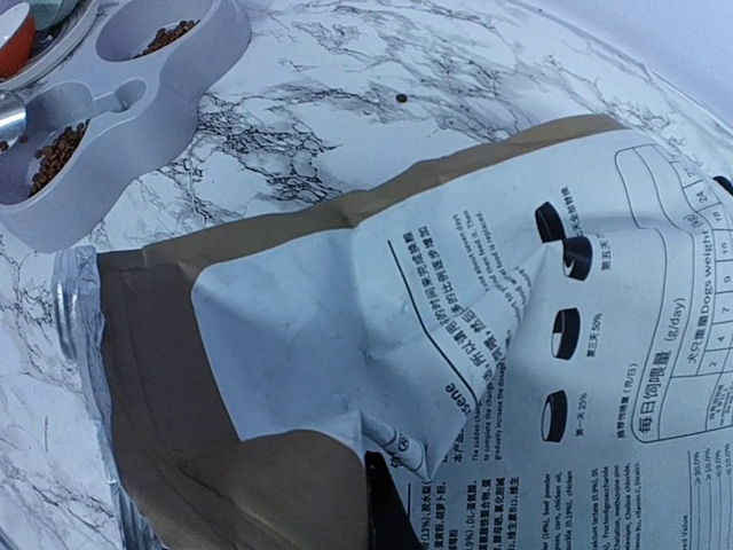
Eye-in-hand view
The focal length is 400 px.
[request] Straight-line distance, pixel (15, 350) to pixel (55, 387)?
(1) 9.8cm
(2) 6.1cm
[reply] (2)
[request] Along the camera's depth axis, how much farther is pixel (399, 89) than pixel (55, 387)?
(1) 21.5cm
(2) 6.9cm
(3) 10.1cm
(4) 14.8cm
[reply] (2)
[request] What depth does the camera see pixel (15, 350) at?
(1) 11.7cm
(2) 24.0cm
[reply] (2)
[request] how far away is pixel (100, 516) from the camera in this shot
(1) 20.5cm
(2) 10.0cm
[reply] (1)
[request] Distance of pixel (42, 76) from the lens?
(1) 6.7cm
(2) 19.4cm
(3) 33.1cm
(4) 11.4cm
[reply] (3)
